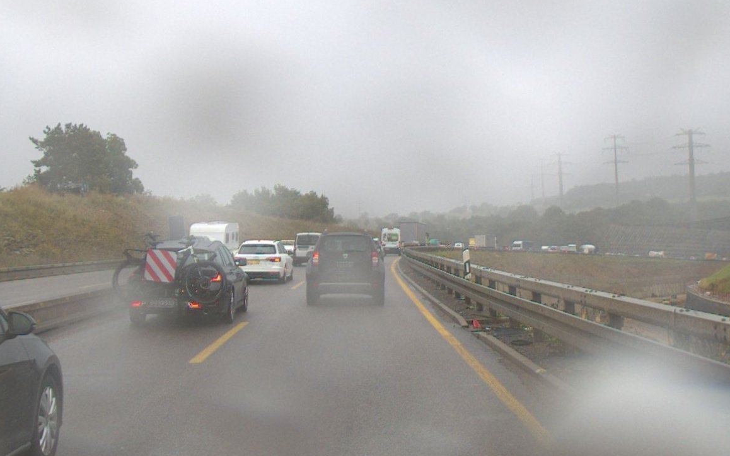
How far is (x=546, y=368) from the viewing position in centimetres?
1111

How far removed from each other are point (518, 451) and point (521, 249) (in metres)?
12.8

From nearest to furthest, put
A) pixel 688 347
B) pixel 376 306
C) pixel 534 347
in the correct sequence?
pixel 688 347 < pixel 534 347 < pixel 376 306

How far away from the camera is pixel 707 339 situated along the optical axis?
781cm

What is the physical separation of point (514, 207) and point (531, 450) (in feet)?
42.2

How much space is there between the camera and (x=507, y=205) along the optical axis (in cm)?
1997

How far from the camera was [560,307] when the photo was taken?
12533mm

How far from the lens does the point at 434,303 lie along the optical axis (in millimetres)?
23675

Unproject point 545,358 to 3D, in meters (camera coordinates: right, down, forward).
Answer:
(2.16, 1.48, 12.21)

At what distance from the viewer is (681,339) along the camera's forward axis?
8113 mm

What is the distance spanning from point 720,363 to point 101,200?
11391 mm

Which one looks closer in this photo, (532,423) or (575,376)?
(532,423)

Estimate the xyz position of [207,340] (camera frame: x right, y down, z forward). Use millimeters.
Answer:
(-2544, 1726, 16359)

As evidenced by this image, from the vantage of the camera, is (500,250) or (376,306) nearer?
(500,250)

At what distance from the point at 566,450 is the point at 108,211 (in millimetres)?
10498

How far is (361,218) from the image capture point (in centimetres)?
2249

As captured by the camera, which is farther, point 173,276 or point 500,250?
point 500,250

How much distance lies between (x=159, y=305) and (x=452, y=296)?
10.1 meters

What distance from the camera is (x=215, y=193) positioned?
54.1 ft

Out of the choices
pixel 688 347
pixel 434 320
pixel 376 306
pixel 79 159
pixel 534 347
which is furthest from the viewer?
pixel 376 306

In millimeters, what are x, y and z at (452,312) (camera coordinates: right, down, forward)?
(1723, 1578, 19961)

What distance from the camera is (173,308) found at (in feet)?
53.5

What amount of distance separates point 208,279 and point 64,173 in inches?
109
